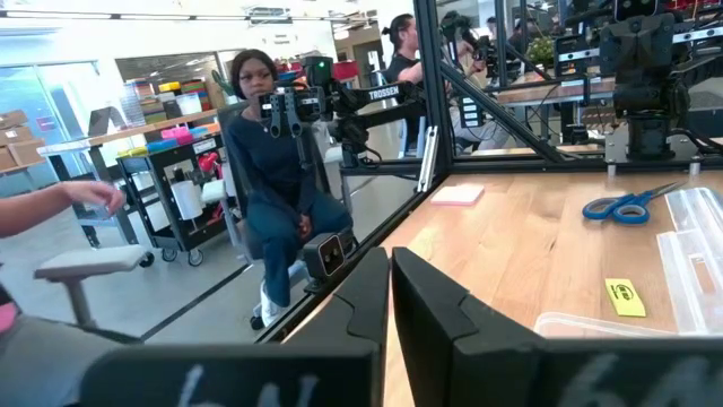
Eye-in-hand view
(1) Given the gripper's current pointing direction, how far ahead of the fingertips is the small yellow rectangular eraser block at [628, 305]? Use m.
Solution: 0.185m
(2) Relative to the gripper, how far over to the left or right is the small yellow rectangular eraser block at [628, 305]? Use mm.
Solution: 242mm to the right
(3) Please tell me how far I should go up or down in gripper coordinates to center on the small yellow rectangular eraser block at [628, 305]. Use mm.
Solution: 152mm down
